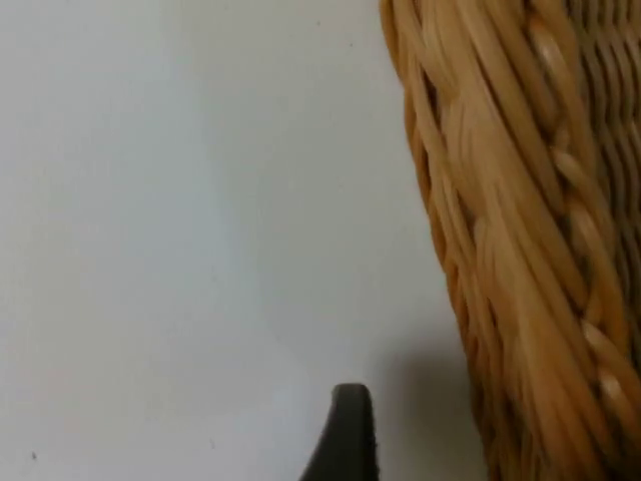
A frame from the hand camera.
camera to the surface at [111, 224] distance pls
(a) 13.0 cm
(b) 23.6 cm
Answer:
a
What distance is there between the surface at [301, 86] and the surface at [111, 224]?
(a) 3.0 cm
(b) 0.9 cm
(c) 5.4 cm
(d) 1.7 cm
Answer:
c
Compute the depth of the surface at [242, 321] in camera coordinates.
(a) 4.0 cm
(b) 14.2 cm
(c) 9.3 cm
(d) 6.1 cm
Answer:
b
The surface at [157, 281] is how far from the camera?
(a) 13.4 cm
(b) 8.6 cm
Answer:
a
What's farther from the viewpoint: the surface at [301, 86] or the surface at [47, 99]?
(a) the surface at [47, 99]
(b) the surface at [301, 86]
Answer:
b
What's the camera's distance to the surface at [97, 199]?
(a) 7.2 cm
(b) 4.1 cm
(c) 12.9 cm
Answer:
c
Please report the distance between the lens and the surface at [62, 68].
(a) 7.2 cm
(b) 12.6 cm
(c) 21.9 cm
(d) 4.2 cm
Answer:
b
